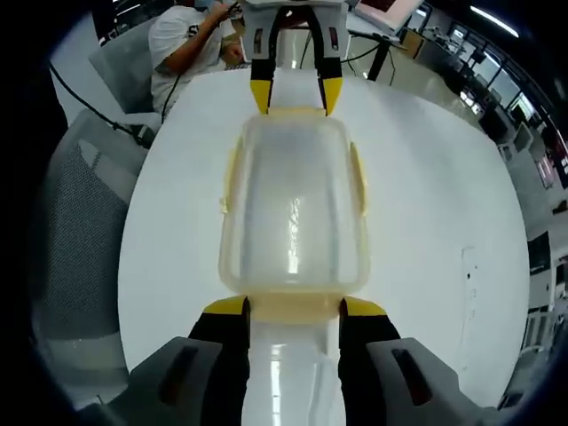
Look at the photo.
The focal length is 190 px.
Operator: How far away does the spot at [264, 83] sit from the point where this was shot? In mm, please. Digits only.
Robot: 149
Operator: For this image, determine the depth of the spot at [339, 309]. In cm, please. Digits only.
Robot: 10.2
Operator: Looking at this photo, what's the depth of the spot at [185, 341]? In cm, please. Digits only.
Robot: 5.4
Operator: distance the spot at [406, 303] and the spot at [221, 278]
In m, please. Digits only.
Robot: 0.243
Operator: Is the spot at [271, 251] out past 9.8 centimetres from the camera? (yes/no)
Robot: Yes
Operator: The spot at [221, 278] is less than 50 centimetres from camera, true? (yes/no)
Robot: Yes
